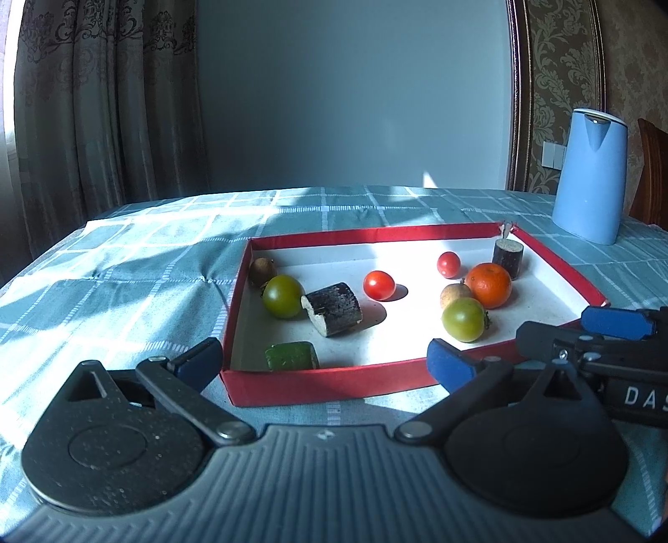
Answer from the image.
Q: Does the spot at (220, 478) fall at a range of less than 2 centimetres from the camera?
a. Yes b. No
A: b
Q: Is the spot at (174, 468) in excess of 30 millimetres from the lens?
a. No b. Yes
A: b
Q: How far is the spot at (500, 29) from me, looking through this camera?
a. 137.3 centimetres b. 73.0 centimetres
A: b
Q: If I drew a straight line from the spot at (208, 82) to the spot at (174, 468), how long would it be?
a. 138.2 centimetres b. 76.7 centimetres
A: a
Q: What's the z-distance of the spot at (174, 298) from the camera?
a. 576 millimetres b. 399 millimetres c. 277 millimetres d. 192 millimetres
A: c
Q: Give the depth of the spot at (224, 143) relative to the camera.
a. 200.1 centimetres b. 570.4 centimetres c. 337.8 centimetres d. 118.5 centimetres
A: d
